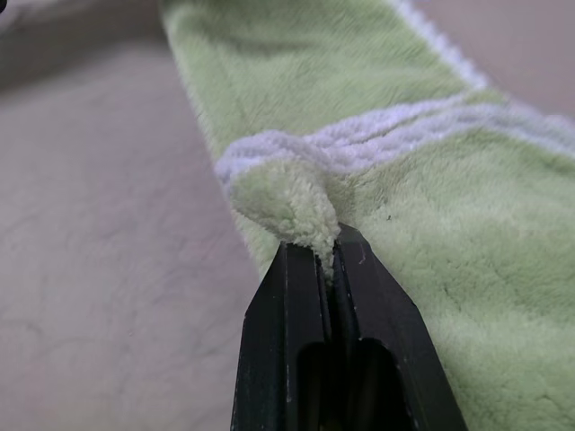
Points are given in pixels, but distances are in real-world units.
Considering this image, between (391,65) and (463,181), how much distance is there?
0.187 ft

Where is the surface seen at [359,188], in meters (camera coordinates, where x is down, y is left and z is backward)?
(-0.008, -0.022, -0.102)

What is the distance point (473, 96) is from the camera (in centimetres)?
11.6

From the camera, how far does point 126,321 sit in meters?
0.117

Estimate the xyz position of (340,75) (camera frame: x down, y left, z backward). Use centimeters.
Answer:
(-5.2, -2.1, -13.1)

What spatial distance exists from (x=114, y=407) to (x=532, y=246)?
0.122 meters

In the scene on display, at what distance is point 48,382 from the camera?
0.358 feet

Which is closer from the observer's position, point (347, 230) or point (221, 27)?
point (347, 230)

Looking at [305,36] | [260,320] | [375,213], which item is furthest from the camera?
[305,36]

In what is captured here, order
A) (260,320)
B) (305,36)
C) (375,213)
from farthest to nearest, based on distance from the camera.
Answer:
(305,36) > (375,213) > (260,320)

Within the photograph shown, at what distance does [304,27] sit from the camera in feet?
0.490

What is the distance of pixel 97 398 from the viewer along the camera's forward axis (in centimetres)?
10.5

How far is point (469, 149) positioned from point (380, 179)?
0.029 m

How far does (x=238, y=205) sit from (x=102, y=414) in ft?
0.259

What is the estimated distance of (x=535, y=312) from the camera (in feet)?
0.256

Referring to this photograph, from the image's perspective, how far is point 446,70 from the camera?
4.98 inches

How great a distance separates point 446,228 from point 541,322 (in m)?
0.029

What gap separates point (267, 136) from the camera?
8.3 centimetres

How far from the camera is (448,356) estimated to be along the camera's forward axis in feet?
0.246

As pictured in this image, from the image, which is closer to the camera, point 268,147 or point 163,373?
point 268,147

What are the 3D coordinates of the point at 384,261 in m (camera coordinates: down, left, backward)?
(0.012, -0.026, -0.091)

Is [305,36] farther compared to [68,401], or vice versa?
[305,36]
